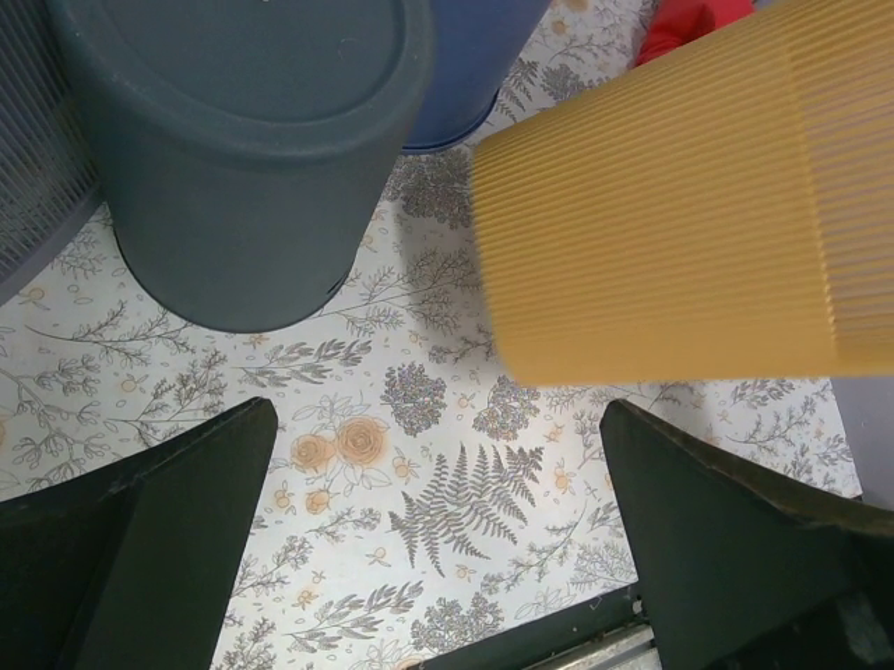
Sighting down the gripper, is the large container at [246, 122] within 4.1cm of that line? no
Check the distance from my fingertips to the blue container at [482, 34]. 35.0cm
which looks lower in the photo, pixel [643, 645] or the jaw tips pixel [643, 645]
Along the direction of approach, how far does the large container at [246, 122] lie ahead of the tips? 12.0cm
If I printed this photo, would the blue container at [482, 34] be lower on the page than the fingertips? no
